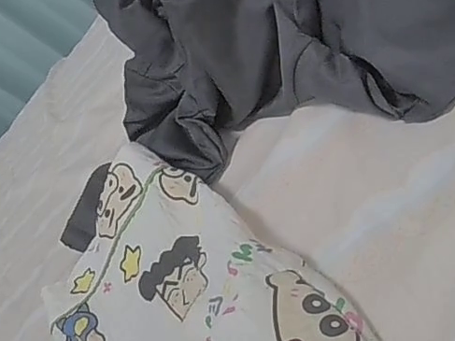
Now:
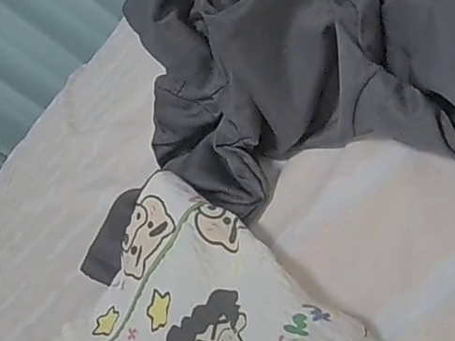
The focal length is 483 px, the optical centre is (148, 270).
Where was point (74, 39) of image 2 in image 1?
[51, 32]
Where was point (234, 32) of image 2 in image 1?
[189, 14]
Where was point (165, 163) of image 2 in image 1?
[135, 138]
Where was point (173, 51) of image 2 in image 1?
[138, 35]
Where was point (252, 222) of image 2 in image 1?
[212, 182]
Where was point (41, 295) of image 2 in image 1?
[26, 271]
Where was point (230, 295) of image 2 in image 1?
[192, 240]
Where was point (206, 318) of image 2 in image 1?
[172, 261]
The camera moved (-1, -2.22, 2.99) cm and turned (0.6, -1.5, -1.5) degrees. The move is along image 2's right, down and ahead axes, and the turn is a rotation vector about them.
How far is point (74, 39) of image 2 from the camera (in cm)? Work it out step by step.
In image 1: (51, 32)
Lens distortion: too large to triangulate
Depth by eye ≈ 131.4 cm
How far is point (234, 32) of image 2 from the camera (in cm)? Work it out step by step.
In image 1: (189, 14)
Lens distortion: too large to triangulate
Depth by eye ≈ 22.2 cm
